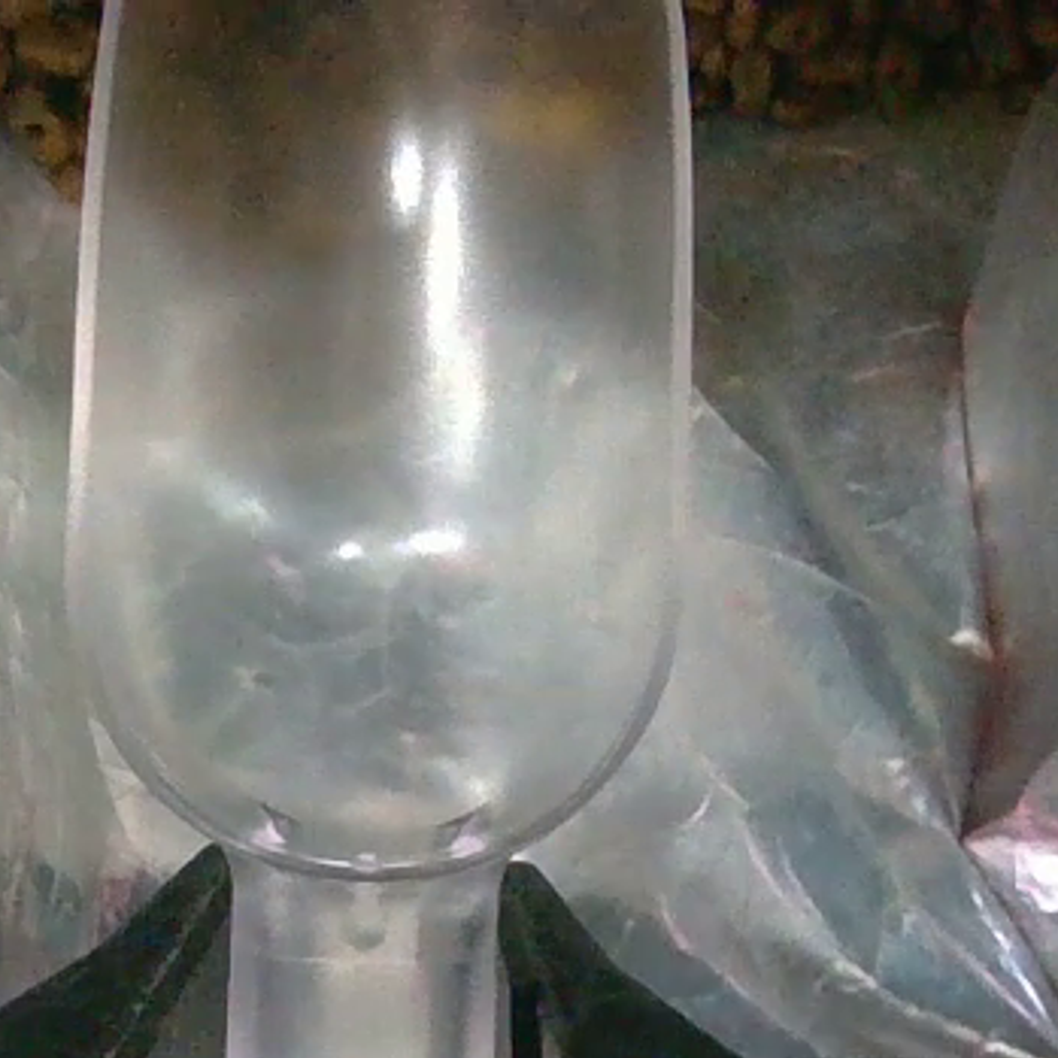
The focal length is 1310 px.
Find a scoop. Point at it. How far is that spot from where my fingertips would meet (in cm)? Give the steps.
Where the fingertips would meet: at (368, 878), depth ≈ 14.9 cm
Scoop: at (383, 286), depth ≈ 12.3 cm
Ahead = object depth − fingertip depth = 12.3 − 14.9 = -2.6 cm
Right of the fingertips ≈ 0.2 cm
Down from the fingertips ≈ -5.9 cm
Total distance = √(ahead² + right² + down²) = √((-2.6)² + 0.2² + (-5.9)²) = 6.5 cm
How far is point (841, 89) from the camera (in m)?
0.219
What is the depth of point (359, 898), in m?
0.125
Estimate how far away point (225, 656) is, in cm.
12.3
